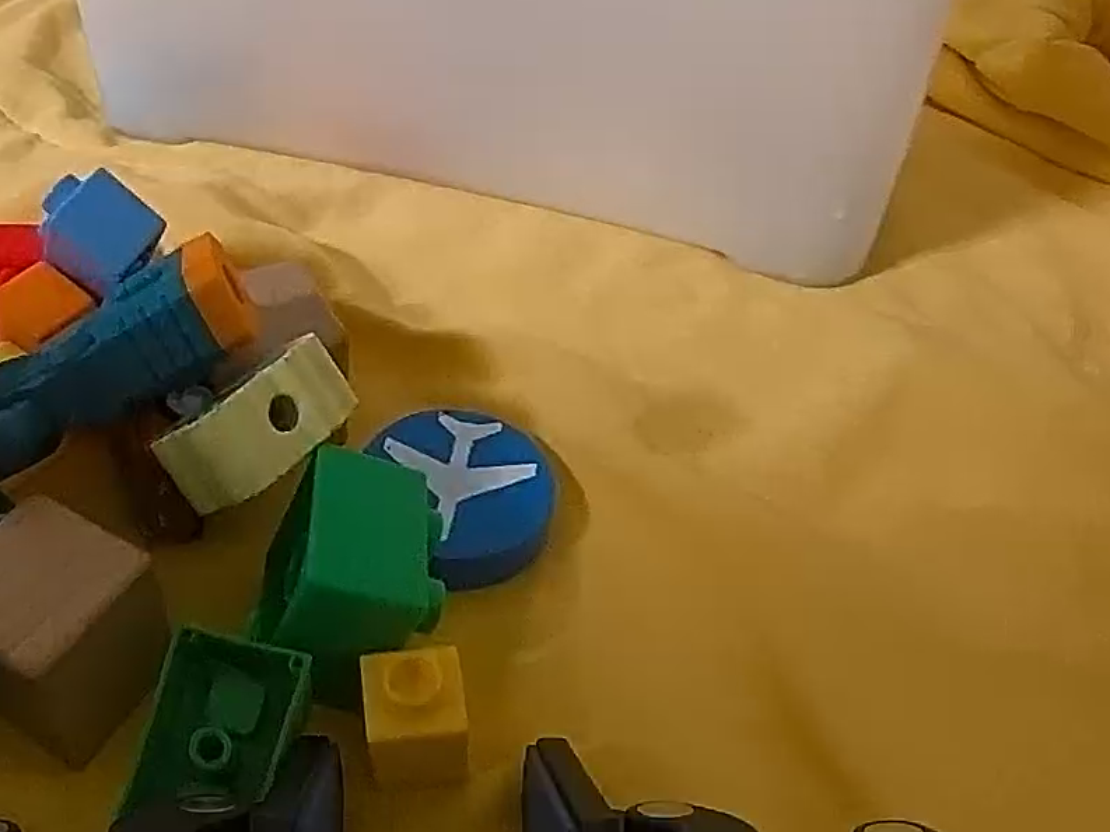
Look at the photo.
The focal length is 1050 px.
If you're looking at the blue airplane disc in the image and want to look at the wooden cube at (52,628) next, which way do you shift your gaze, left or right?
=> left
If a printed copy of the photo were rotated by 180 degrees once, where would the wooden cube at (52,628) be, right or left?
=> right
